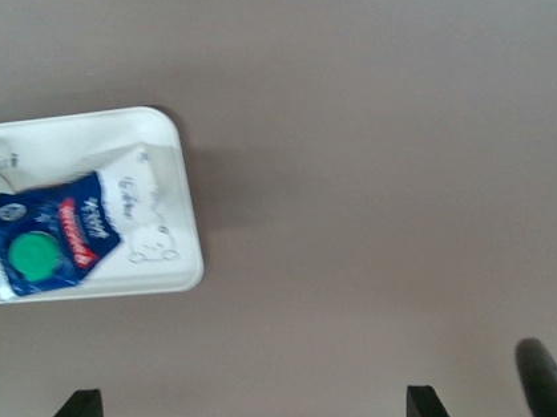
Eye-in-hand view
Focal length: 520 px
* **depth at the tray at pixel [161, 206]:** 586 millimetres
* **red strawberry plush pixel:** not in frame
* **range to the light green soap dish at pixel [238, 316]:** not visible
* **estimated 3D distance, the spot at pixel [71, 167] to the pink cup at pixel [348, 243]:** pink cup not visible
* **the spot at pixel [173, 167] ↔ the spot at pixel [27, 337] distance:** 321 millimetres
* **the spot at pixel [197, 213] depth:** 590 millimetres
